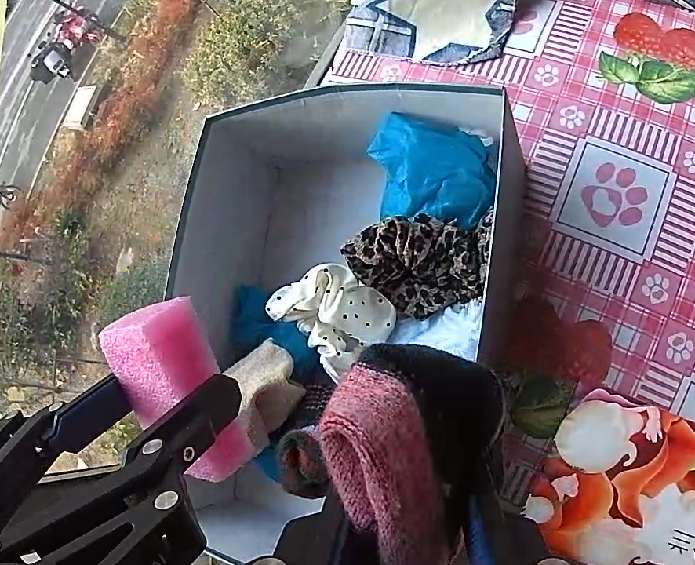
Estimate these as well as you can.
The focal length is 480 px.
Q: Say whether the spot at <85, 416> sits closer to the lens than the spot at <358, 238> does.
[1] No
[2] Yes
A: 2
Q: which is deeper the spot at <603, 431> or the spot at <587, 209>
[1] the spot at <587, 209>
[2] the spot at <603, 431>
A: 1
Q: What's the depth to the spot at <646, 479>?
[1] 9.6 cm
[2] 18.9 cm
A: 2
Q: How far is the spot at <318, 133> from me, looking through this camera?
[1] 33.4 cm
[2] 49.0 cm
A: 1
